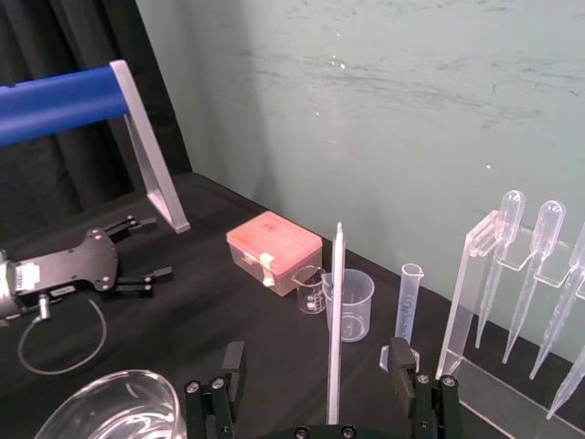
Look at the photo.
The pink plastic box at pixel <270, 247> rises 0.05 meters from the work surface.
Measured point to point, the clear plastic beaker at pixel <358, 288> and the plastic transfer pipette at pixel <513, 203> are 0.21 meters apart.
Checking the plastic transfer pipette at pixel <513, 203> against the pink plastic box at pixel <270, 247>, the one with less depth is the plastic transfer pipette.
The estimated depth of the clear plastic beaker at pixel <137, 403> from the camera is 0.28 meters.
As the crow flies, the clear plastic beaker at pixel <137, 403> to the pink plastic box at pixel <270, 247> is 0.25 meters.
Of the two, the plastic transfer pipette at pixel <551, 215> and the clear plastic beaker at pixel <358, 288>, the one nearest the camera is the plastic transfer pipette.
